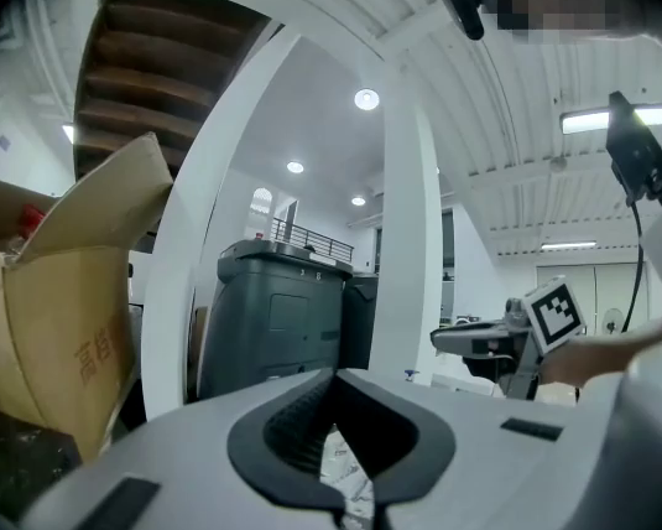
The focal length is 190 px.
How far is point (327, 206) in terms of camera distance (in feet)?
25.031

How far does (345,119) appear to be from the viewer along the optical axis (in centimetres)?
406.4

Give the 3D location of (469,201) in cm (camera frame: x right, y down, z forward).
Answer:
(193.1, -92.8, 220.2)

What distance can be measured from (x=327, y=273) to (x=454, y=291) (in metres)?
5.787

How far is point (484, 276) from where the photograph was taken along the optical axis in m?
4.524

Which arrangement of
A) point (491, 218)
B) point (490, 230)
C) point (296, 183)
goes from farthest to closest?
point (296, 183) → point (490, 230) → point (491, 218)

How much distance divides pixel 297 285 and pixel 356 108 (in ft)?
16.051

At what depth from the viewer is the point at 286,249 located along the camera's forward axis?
62.2cm

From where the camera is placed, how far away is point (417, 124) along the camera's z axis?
876 millimetres

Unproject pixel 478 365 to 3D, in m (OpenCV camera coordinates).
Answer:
(0.219, 0.146, 0.208)

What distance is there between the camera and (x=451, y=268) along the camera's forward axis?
5.455 m

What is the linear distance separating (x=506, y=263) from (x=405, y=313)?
5821 millimetres

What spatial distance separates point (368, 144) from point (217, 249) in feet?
16.532

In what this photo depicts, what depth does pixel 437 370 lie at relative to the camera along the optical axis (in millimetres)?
968

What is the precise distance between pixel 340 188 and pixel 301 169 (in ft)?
5.489

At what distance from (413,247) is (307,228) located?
6.910m

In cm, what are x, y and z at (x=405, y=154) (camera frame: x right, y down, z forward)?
(40.3, -61.6, 91.2)

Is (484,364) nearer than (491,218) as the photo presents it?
Yes

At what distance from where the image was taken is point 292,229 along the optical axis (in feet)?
23.928

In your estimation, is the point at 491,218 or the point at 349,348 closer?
the point at 349,348

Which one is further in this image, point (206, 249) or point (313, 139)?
point (313, 139)

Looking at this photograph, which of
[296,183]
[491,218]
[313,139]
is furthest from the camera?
[296,183]

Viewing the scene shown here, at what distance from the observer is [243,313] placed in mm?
582
